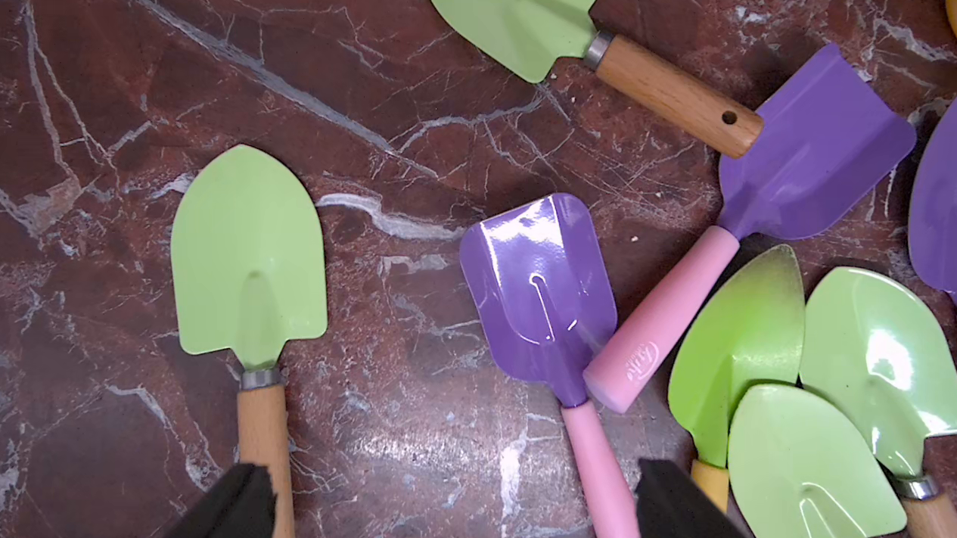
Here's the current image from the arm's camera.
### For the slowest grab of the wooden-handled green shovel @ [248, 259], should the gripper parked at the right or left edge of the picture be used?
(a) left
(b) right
(b) right

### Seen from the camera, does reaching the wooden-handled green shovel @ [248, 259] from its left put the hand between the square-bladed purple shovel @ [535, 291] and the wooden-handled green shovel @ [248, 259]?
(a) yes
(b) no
(b) no

